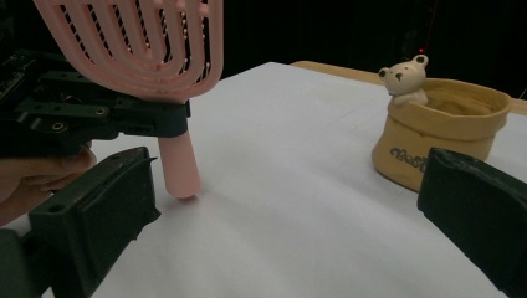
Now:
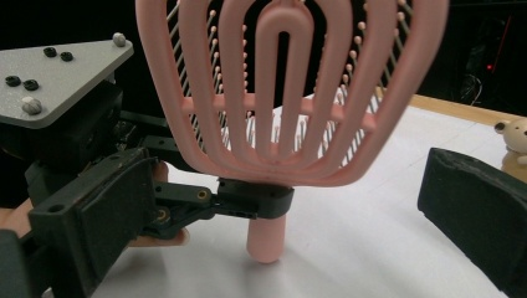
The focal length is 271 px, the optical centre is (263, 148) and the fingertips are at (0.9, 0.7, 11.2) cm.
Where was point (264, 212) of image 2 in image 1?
[161, 128]
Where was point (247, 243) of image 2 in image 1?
[164, 183]
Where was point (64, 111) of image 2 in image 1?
out of view
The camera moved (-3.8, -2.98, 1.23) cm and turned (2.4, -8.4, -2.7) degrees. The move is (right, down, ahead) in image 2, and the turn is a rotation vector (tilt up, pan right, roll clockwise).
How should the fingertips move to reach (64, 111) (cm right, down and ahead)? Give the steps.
Match in image 1: out of view, so can't triangulate
Estimated depth ≈ 9.6 cm
Right of the camera = (x − centre x) × depth / focal length = (64 − 263) × 9.6 / 271 = -7.0 cm
Down from the camera = (y − centre y) × depth / focal length = (111 − 148) × 9.6 / 271 = -1.3 cm
From the fingertips = (right, down, depth) − fingertips = (-7.0, -1.3, 9.6) − (0.9, 0.7, 11.2) = (-7.9, -2.0, -1.6) cm
Between the fingers? no
